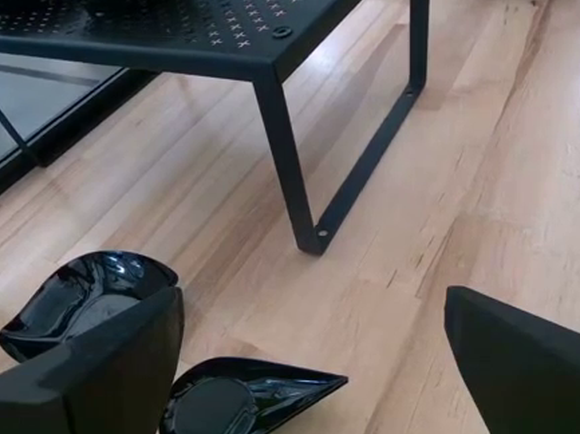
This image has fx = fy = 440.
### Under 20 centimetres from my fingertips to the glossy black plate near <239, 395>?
yes

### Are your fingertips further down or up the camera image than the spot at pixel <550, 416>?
up

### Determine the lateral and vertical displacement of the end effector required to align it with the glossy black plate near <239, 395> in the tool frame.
left: 3.1 centimetres; down: 9.7 centimetres

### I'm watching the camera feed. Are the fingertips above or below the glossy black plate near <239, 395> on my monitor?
above

